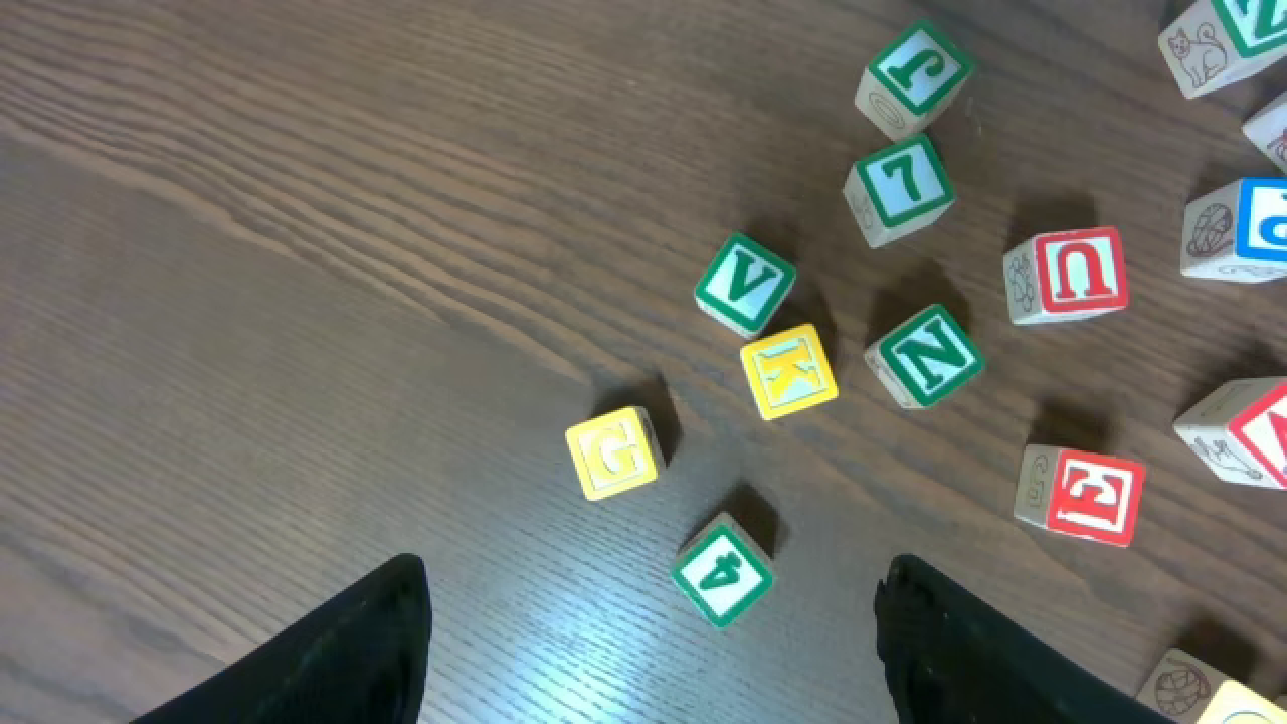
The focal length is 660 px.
Someone faces the lens and wants the cropped cube at column 1066, row 268. Starting from the green picture cube at column 749, row 280, which way should they reach, their right or left? -> Left.
Suppose the green picture cube at column 749, row 280 stays put and the cropped cube at column 1066, row 268 gets nudged toward it. Seen from the camera, does the cropped cube at column 1066, row 268 slide left or right? -> Left.
